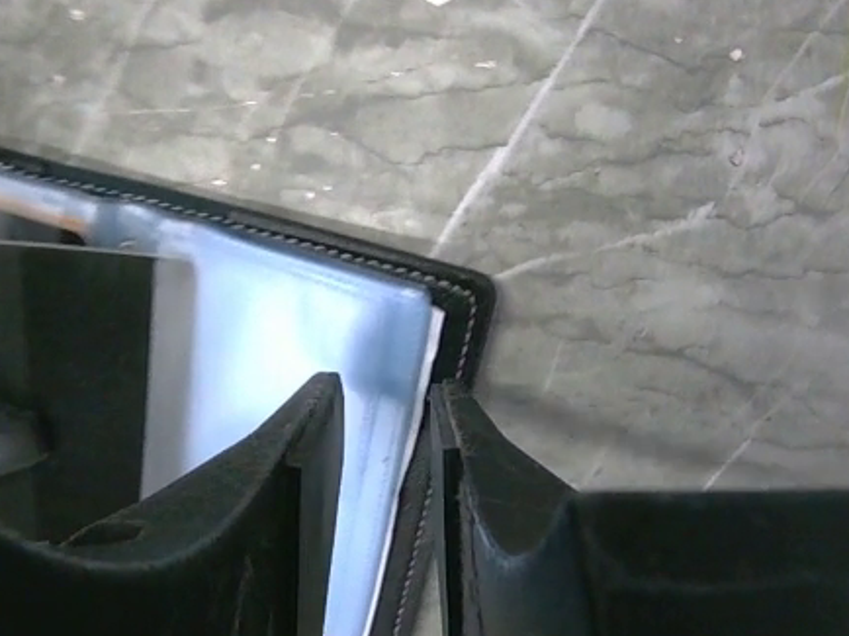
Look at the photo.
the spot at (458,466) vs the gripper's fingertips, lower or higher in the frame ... lower
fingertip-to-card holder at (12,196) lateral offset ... 84mm to the left
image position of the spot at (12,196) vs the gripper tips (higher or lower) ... higher
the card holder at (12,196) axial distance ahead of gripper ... 40mm
